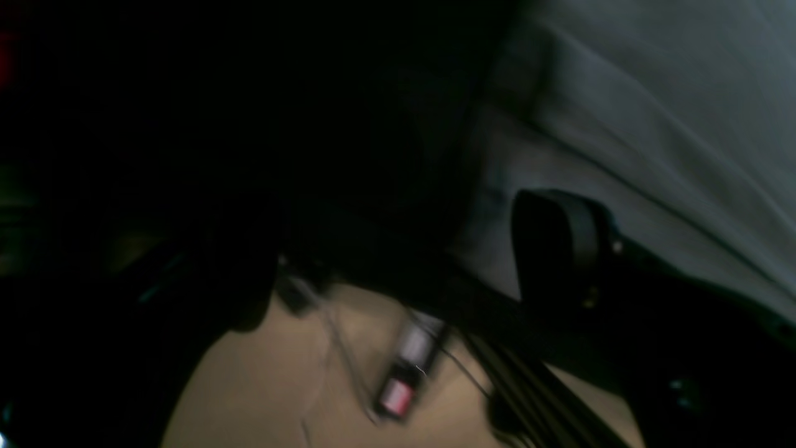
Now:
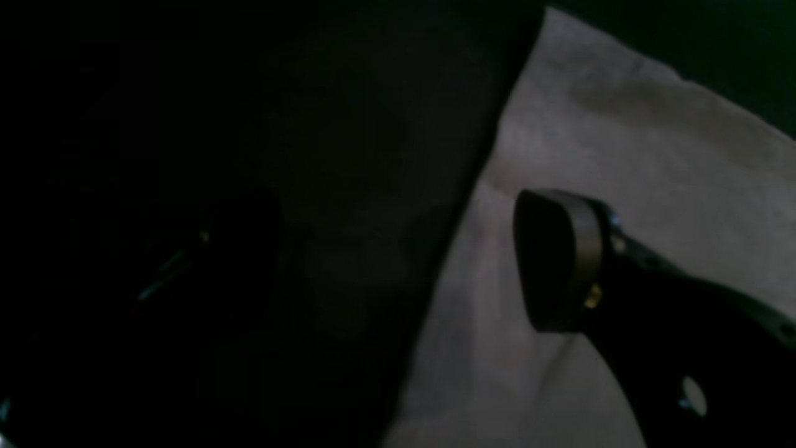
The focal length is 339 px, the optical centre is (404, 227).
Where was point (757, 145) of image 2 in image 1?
out of view
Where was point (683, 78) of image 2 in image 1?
out of view
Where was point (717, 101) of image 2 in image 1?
out of view
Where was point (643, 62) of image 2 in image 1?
out of view
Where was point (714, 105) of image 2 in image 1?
out of view
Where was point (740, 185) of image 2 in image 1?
out of view
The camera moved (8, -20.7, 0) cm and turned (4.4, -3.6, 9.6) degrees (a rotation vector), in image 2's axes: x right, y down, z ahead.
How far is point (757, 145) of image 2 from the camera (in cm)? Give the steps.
Match in image 1: out of view, so can't triangulate
Depth by eye ~ 15.2 cm
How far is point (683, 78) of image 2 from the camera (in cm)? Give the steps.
Match in image 1: out of view, so can't triangulate
Depth by eye ~ 14.9 cm
